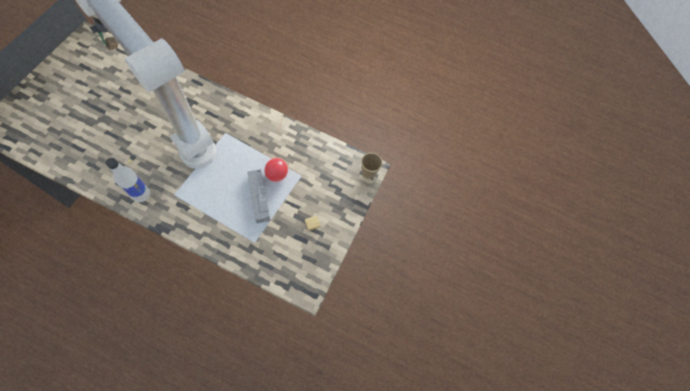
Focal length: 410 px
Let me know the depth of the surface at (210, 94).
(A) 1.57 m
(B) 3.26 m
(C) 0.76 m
A
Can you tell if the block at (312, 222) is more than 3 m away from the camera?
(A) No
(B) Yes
A
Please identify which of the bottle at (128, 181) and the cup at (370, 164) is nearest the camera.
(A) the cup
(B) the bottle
B
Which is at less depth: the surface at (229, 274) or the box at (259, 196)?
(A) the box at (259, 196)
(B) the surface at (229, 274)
A
